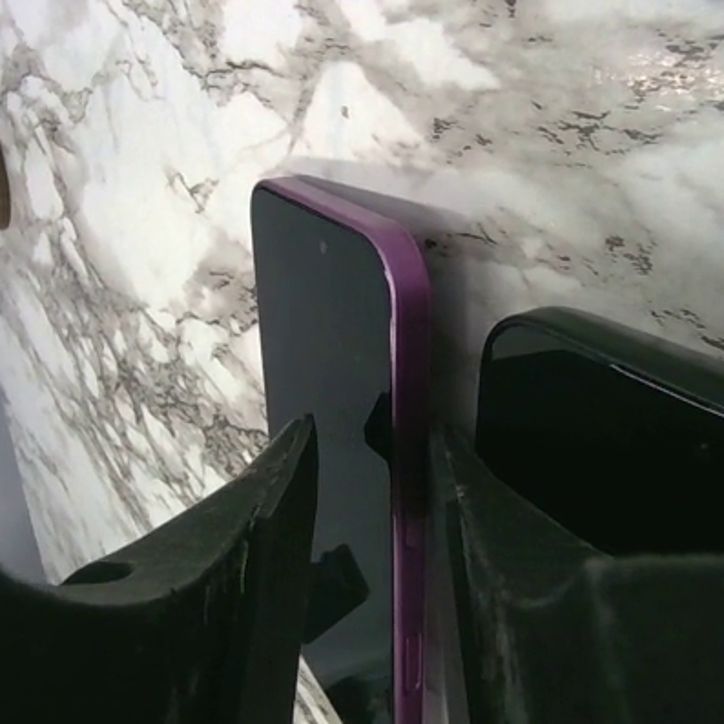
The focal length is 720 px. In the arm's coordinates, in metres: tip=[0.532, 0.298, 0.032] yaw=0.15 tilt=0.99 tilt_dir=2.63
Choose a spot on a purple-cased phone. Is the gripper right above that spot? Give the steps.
Purple-cased phone: at (400, 254)
Where the gripper would land: (373, 434)
Error right in the image ≈ 0.012 m
Error up in the image ≈ 0.041 m
Image right, in the arm's axes = (cos(yaw), sin(yaw)) = (cos(0.15), sin(0.15)) = (0.989, 0.149)
Image up, in the arm's axes = (-sin(yaw), cos(yaw)) = (-0.149, 0.989)
Move = error right * image right + error up * image up = 0.012 * (0.989, 0.149) + 0.041 * (-0.149, 0.989) = (0.006, 0.042) m
New position = tip + move = (0.532, 0.298) + (0.006, 0.042) = (0.538, 0.340) m
Distance to move = sqrt(0.006^2 + 0.042^2) = 0.042 m
Lined up (within 0.02 m)? 0.042 >= 0.02, so no
